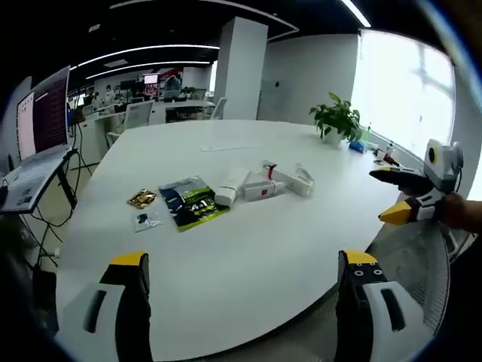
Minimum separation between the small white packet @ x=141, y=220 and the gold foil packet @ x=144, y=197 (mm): 15 millimeters
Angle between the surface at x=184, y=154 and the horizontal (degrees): 0°
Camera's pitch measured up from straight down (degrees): 58°
